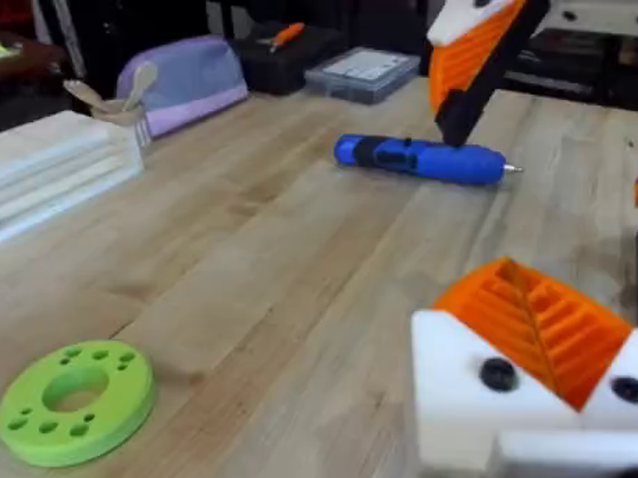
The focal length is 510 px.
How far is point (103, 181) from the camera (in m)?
0.574
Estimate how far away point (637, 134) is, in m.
0.747
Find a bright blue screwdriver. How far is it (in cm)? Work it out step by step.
Position in the image: (417, 157)
Endpoints: (333, 150), (519, 170)
Span in the image = √((519 - 333)² + (170 - 150)²) = 187 px
Physical span ≈ 23.1 cm
Distance = focal length × physical span / span in the image = 510 × 23.1 / 187 = 63.0 cm
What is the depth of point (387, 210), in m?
0.554
